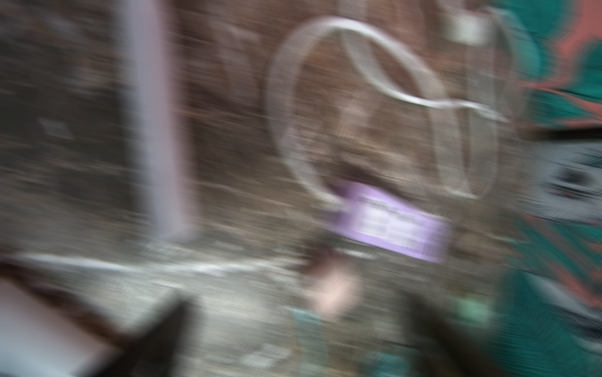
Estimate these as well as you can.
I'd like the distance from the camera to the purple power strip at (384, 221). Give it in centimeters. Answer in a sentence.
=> The purple power strip at (384, 221) lies at roughly 20.9 centimetres from the camera.
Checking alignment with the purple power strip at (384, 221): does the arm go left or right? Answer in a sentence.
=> Compared with the jaws, the purple power strip at (384, 221) is off to the right.
